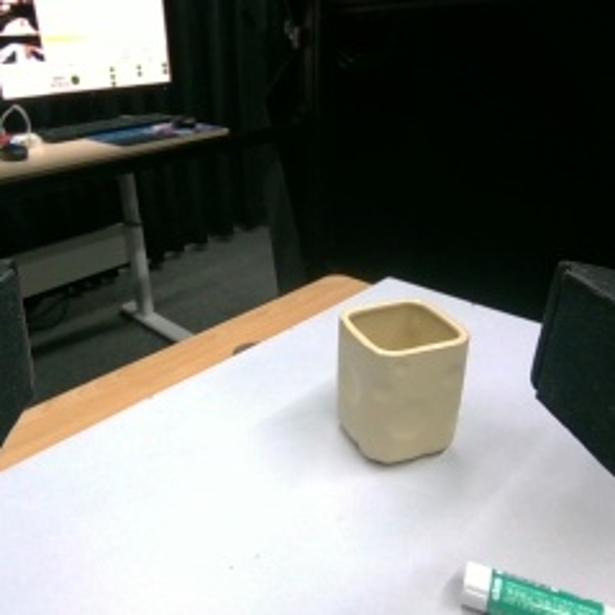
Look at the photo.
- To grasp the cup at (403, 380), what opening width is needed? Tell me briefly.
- About 95 millimeters, judging by the image.
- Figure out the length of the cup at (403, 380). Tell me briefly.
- Looks like 133 millimeters.
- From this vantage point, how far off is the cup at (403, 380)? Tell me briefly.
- The cup at (403, 380) sits about 409 millimeters away.
